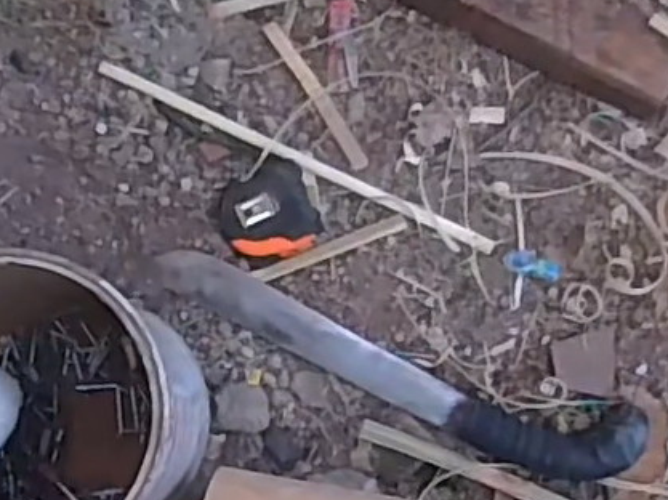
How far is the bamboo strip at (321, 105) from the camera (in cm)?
72.0
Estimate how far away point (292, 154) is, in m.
0.707
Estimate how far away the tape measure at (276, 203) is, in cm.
69.9
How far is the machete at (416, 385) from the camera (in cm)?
68.1
